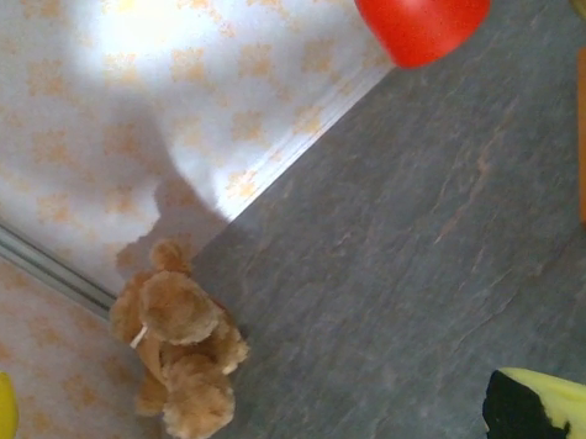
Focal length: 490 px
> How far is the brown teddy bear at pixel (186, 340) in front of your fingers, counting only the direction they point? A rough figure will do.
12in
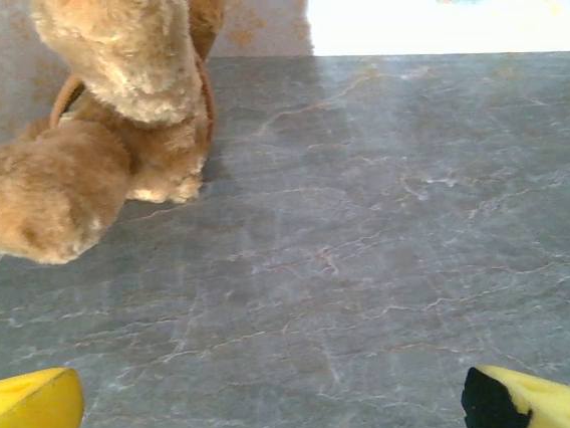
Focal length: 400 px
> How far is the teddy bear at pixel (124, 135) in front of your fingers, counting only the direction they point? A rough figure will do.
7in
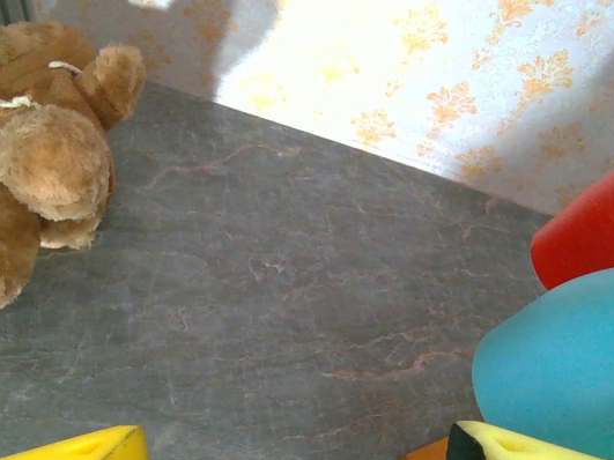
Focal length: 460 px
> How far is the brown teddy bear at pixel (31, 158) in front of your fingers, counting only the direction they point? A rough figure will do.
7in
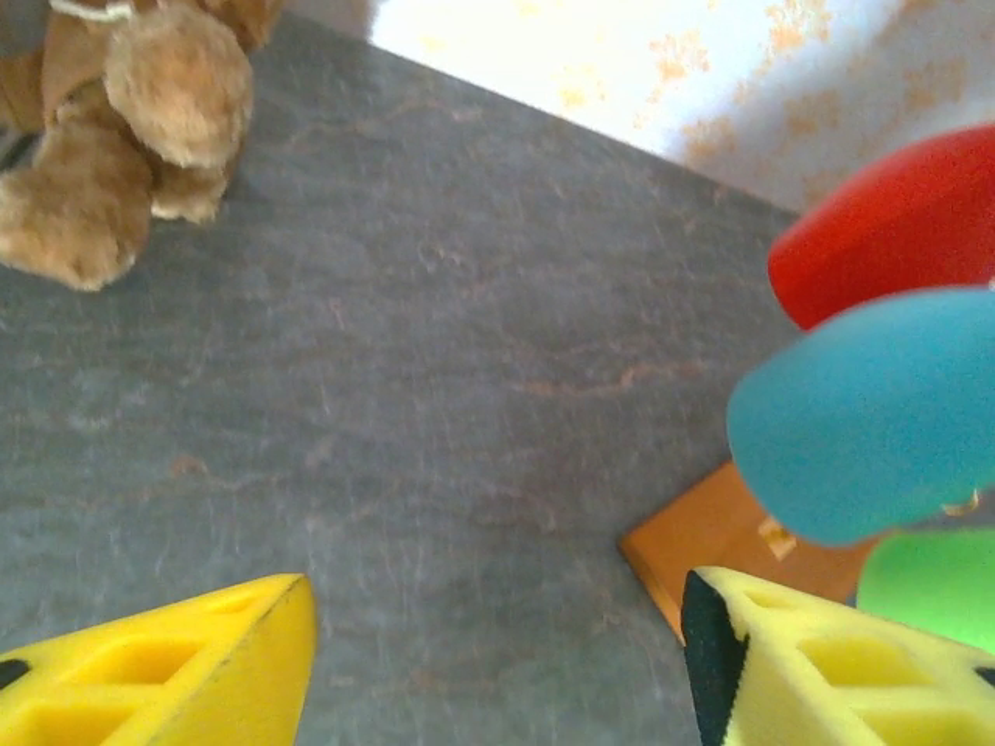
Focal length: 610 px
> How far is the brown teddy bear at pixel (136, 89) in front of your fingers, counting only the direction they point? A rough figure will do.
9in
